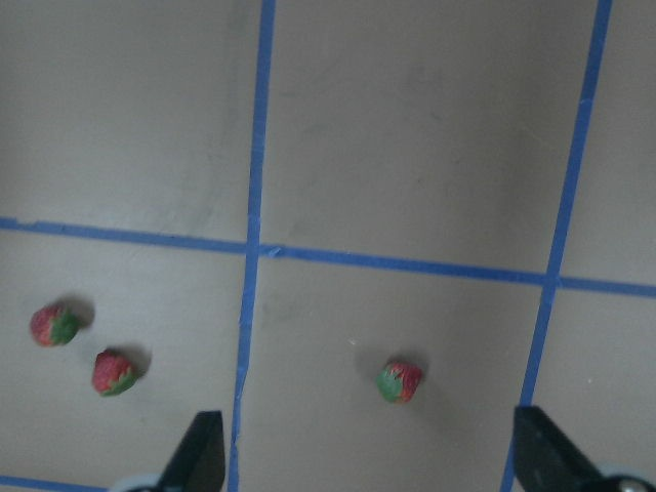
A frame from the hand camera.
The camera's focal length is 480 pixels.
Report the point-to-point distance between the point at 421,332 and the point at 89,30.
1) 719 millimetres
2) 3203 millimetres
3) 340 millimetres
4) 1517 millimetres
3)
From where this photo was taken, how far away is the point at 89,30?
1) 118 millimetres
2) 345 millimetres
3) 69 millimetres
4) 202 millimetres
2)
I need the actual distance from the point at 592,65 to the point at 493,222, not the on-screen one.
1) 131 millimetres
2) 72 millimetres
1)
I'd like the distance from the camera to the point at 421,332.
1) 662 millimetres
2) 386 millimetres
2)
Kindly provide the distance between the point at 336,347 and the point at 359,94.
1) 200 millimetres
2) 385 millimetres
1)
